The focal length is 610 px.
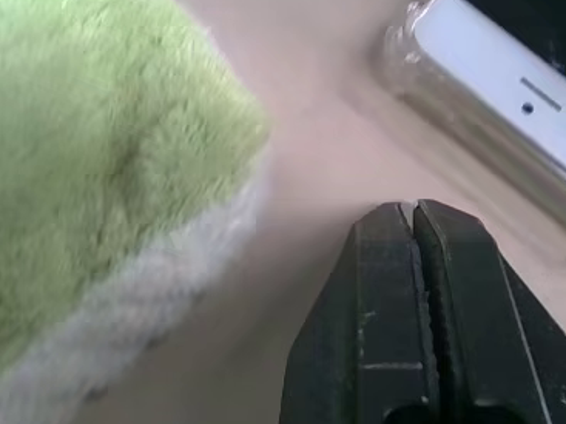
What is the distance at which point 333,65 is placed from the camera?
115 millimetres

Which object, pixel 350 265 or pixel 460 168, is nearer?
pixel 350 265

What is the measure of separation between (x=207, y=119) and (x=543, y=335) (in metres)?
0.056

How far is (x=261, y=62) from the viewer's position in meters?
0.113

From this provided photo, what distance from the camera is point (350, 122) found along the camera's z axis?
0.110m

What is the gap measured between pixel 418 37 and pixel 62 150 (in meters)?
0.065

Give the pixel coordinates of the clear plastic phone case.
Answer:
(392,60)

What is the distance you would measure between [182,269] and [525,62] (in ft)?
0.240

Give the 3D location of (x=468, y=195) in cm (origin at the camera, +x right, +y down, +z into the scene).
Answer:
(3.3, -0.3, 10.7)

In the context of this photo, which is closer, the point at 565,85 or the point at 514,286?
the point at 514,286

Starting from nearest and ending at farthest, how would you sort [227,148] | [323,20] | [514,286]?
[514,286], [227,148], [323,20]

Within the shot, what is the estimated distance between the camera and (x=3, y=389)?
0.078 m

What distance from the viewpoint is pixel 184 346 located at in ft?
0.295

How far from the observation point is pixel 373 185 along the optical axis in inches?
4.13

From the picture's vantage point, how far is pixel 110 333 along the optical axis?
8.5 centimetres

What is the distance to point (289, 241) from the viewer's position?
9.8cm

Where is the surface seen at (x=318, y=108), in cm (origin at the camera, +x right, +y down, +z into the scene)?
(0.7, -1.9, 11.0)

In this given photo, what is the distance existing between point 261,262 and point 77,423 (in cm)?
3.3
